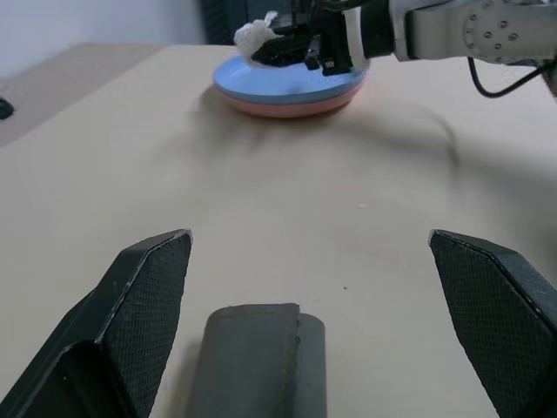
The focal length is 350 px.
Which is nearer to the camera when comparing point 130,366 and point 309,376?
point 130,366

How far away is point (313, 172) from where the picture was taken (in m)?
0.316

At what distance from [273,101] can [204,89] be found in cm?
15.3

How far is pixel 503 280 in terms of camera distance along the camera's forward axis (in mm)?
69

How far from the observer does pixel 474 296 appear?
8.0cm

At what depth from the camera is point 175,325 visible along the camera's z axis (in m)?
0.088

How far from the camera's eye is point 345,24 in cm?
31.1

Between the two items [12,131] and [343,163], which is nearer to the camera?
[343,163]

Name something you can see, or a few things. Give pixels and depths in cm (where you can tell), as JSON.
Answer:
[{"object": "pink plate", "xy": [291, 109], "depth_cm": 37.1}, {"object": "blue plate", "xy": [288, 81]}]

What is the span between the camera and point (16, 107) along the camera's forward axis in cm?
49.1

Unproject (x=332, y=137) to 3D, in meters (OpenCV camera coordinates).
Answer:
(0.055, -0.076, 0.359)

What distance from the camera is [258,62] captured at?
35.0cm

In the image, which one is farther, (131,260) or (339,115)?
(339,115)

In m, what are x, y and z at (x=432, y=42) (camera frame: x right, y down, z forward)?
(0.133, -0.146, 0.297)

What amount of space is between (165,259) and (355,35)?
11.96 inches

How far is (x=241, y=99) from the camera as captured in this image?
0.384 metres

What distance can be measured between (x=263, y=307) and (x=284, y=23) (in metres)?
0.286

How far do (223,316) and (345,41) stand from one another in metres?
0.270
